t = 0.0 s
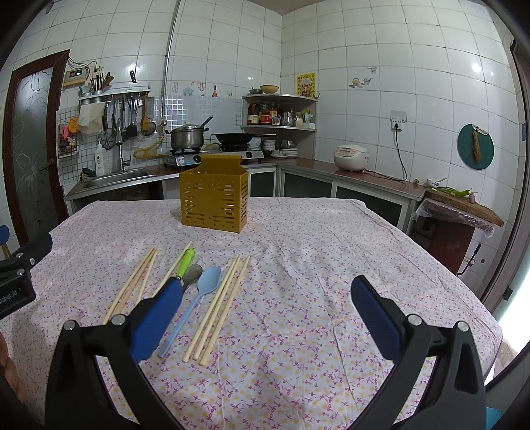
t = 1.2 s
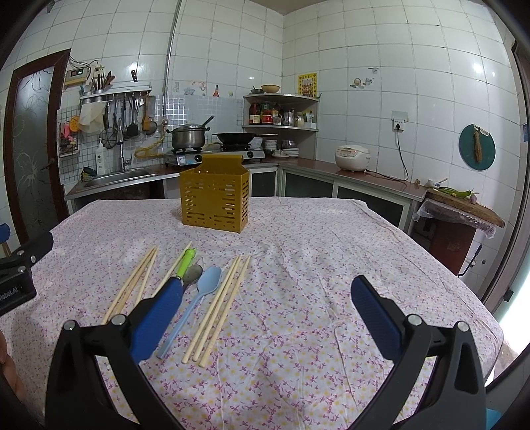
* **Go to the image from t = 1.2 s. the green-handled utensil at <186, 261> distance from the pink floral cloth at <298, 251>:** 210 mm
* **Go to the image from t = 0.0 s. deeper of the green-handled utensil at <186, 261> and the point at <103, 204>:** the point at <103, 204>
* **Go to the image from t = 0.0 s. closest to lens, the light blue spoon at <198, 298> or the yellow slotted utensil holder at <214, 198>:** the light blue spoon
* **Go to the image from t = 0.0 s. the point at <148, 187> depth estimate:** 1110 mm
